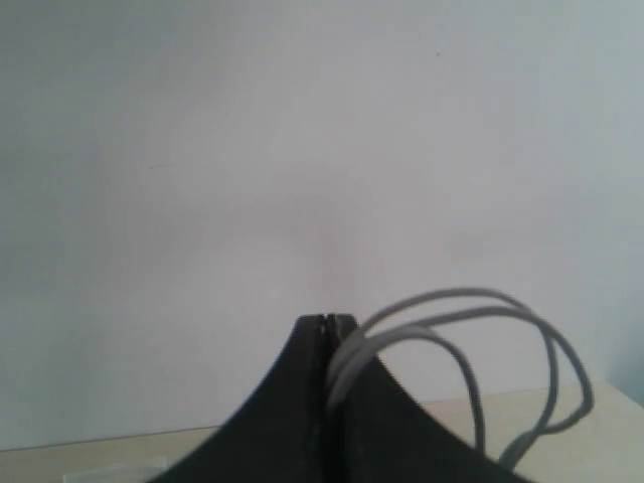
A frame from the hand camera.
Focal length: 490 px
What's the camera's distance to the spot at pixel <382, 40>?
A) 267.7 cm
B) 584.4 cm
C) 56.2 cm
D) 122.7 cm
C) 56.2 cm
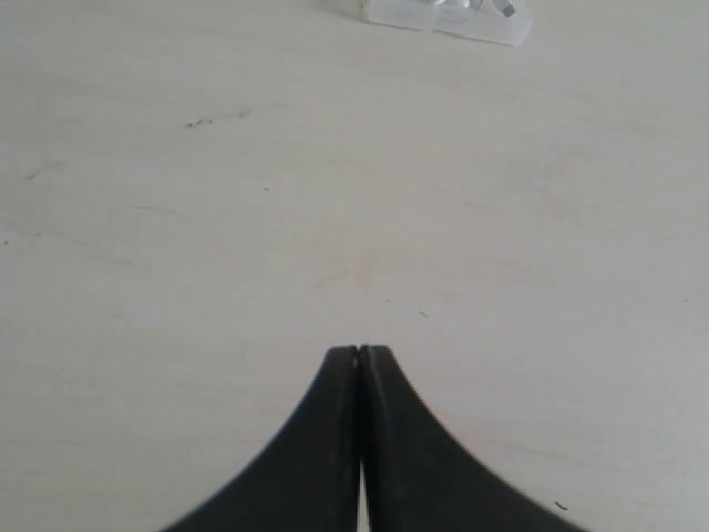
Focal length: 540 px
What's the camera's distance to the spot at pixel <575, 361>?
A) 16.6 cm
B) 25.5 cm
B) 25.5 cm
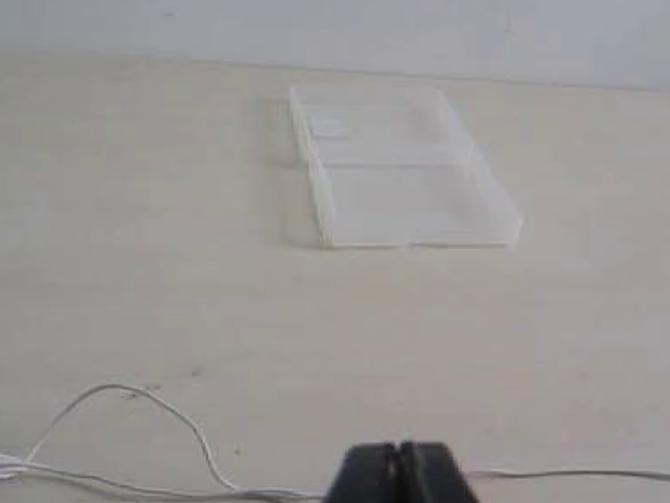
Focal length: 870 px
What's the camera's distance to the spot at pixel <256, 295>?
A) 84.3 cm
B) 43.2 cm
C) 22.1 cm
B) 43.2 cm
